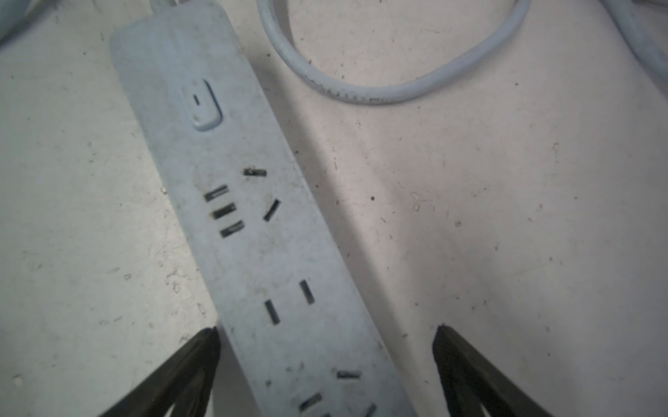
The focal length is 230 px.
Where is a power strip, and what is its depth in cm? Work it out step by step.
Pixel: (295, 319)
Edge pixels: (194, 256), (314, 200)
Apparent span = √((314 - 194)² + (256 - 200)²) = 132 px
Real span ≈ 4.2 cm
Distance = focal length · real span / apparent span = 230 · 4.2 / 132 = 7.3 cm
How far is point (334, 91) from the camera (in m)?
0.11
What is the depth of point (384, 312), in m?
0.11
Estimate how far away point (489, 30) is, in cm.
13.3
